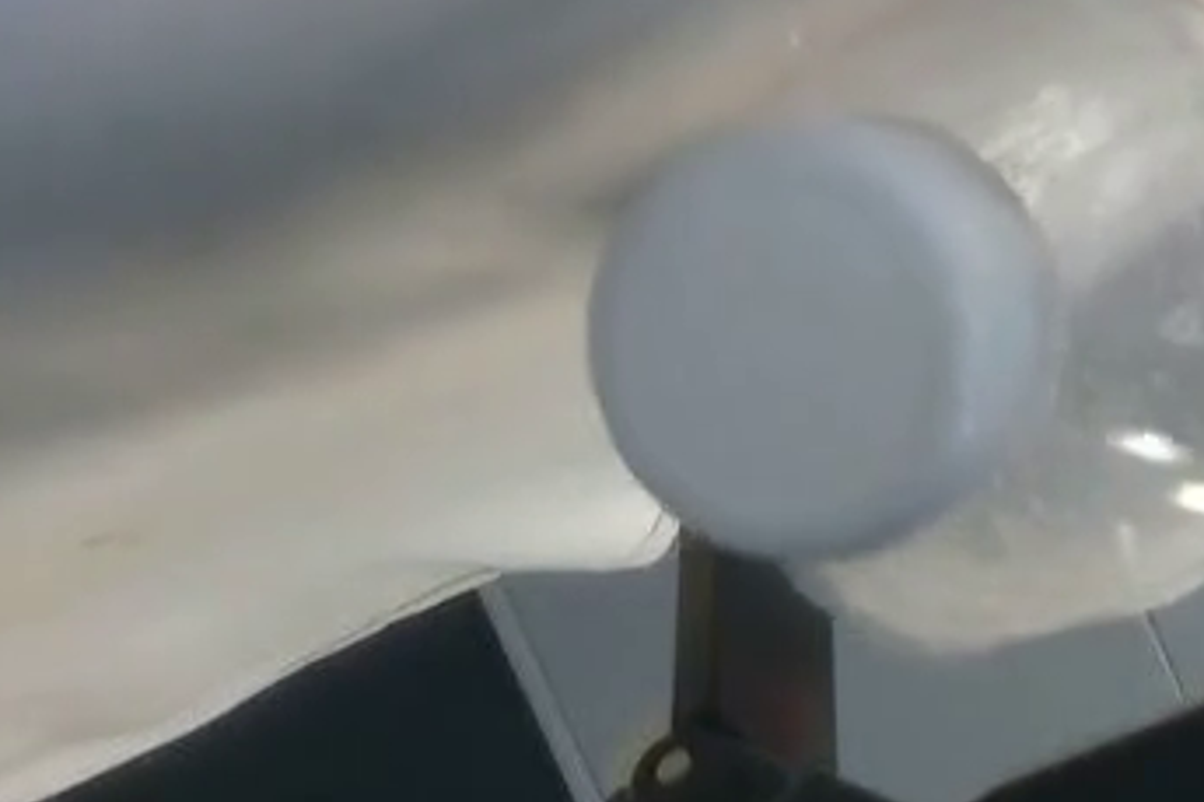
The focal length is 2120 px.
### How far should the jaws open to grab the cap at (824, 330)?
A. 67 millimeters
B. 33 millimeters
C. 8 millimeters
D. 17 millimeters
B

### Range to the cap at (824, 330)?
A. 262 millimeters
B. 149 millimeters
B

